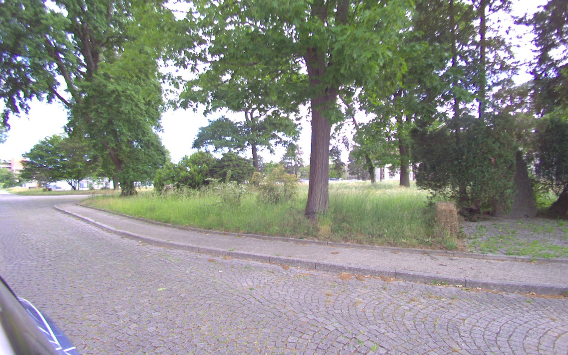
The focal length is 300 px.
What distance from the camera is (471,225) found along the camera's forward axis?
8828 mm

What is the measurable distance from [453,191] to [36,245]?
40.0ft

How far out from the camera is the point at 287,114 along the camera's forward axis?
373 inches

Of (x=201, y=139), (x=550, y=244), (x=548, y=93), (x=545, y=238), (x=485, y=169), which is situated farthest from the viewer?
(x=201, y=139)

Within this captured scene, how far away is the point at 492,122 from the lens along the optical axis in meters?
9.39

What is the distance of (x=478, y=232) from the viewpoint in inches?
300

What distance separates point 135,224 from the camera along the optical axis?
1093 centimetres

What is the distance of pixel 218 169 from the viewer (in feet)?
67.7

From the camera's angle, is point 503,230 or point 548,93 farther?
point 548,93

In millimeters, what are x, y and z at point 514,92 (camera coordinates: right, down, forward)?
(7736, -2696, 9720)

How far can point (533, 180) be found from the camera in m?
10.4

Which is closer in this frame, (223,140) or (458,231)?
(458,231)

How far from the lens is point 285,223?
8349mm

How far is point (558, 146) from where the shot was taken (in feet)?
30.7

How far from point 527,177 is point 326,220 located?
8.09m

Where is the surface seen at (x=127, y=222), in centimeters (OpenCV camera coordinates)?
(-603, 175, 1168)

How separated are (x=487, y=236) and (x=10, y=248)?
37.1 ft

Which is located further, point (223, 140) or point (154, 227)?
point (223, 140)

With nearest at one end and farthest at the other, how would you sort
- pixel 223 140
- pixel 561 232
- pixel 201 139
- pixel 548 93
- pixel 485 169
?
1. pixel 561 232
2. pixel 485 169
3. pixel 548 93
4. pixel 223 140
5. pixel 201 139

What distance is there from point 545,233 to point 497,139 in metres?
3.03

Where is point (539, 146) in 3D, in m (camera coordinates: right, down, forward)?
(10.04, -1.13, 11.41)

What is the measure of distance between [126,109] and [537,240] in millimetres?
23053

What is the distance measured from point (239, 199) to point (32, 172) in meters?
62.6
